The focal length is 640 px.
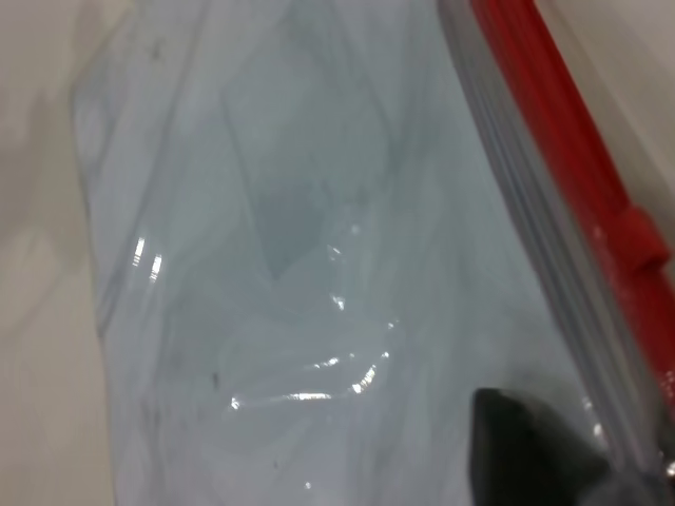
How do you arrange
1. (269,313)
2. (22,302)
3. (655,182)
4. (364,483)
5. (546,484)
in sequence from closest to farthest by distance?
1. (546,484)
2. (655,182)
3. (364,483)
4. (269,313)
5. (22,302)

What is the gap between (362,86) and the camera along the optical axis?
0.215m

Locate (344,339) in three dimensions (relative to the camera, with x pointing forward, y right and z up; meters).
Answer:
(0.199, 0.004, -0.025)

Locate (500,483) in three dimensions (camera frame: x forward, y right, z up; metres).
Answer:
(0.092, 0.024, -0.032)

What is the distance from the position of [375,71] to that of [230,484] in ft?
0.493

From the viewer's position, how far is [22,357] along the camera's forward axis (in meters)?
0.363

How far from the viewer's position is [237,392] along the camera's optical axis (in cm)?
23.0

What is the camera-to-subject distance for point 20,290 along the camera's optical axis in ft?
1.235

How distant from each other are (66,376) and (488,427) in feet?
0.882

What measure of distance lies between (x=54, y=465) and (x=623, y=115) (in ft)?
0.972

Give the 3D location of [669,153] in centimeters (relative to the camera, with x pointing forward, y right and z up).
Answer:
(14.5, 7.6, 2.4)

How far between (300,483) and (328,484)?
13 millimetres

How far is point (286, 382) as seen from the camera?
0.214 metres

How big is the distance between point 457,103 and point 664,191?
0.064m

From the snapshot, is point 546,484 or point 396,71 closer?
point 546,484

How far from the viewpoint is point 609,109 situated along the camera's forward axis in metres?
0.156

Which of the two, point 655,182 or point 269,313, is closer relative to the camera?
point 655,182

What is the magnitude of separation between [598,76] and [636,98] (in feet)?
0.038

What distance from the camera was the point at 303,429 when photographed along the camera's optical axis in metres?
0.206

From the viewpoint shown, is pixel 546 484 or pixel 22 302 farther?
pixel 22 302

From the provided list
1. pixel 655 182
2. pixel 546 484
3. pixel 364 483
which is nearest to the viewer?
pixel 546 484

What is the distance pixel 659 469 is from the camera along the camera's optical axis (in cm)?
12.5

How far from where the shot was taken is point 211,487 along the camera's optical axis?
23.3 centimetres
